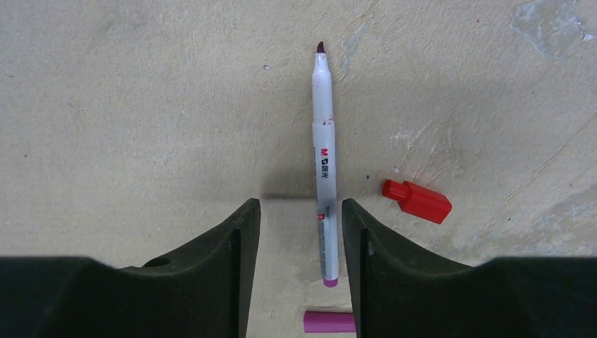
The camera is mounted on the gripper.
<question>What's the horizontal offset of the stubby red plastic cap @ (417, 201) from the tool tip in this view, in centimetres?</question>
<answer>right 5.6</answer>
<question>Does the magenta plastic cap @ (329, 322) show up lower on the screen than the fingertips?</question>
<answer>yes</answer>
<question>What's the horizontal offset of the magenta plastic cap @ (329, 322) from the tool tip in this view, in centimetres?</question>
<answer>right 1.8</answer>
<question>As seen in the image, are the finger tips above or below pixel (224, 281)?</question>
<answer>above</answer>
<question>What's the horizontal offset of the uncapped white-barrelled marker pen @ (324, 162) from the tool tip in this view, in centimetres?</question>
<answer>right 1.1</answer>
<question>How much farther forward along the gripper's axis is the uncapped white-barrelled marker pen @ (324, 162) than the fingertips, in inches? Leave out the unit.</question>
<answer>0.5</answer>
